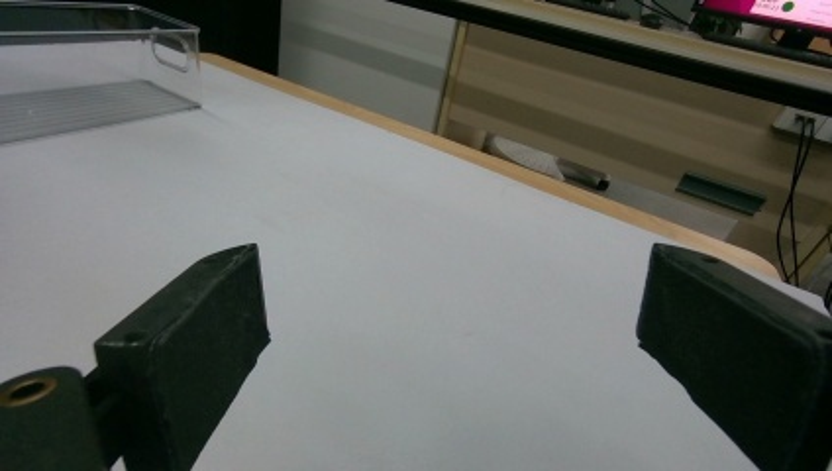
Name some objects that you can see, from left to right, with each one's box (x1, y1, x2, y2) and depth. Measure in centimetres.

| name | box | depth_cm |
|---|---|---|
| clear plastic container | [0, 2, 200, 143] | 30.7 |
| white power outlet | [773, 108, 832, 143] | 106.1 |
| black cable | [777, 116, 814, 287] | 104.7 |

